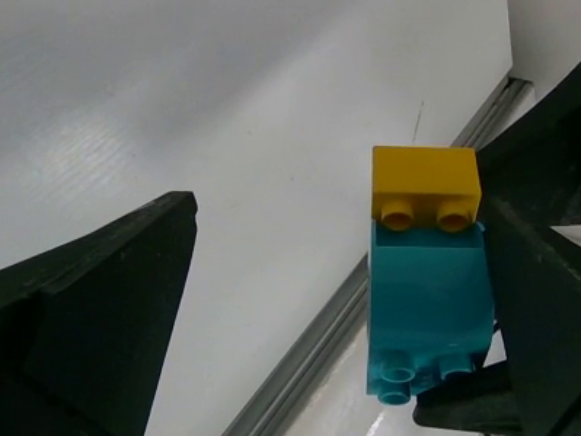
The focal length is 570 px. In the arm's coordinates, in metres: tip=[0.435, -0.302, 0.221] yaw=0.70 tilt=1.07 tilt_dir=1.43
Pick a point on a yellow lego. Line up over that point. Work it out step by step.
Yellow lego: at (425, 187)
Going straight down, the gripper lands at: (3, 115)
Error right in the image ≈ 0.028 m
Error up in the image ≈ 0.000 m
Image right, in the arm's axes = (cos(yaw), sin(yaw)) = (cos(0.70), sin(0.70)) = (0.765, 0.644)
Image up, in the arm's axes = (-sin(yaw), cos(yaw)) = (-0.644, 0.765)
Move = error right × image right + error up × image up = 0.028 × (0.765, 0.644) + 0.000 × (-0.644, 0.765) = (0.021, 0.018) m
New position = tip + move = (0.435, -0.302) + (0.021, 0.018) = (0.456, -0.284) m
Distance to move = √(0.021² + 0.018²) = 0.028 m
Lined up to begin with (within 0.02 m)? 0.028 ≥ 0.02, so no
